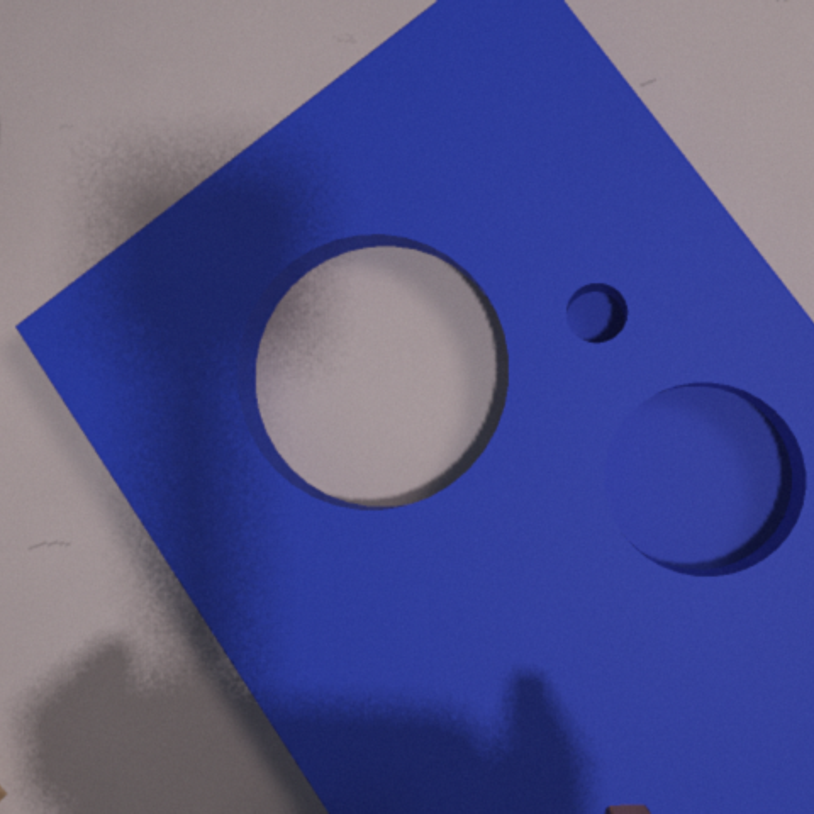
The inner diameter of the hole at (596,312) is 0.011 m.
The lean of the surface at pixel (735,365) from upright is 90°.
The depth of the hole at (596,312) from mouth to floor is 0.011 m.
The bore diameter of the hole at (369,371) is 0.054 m.
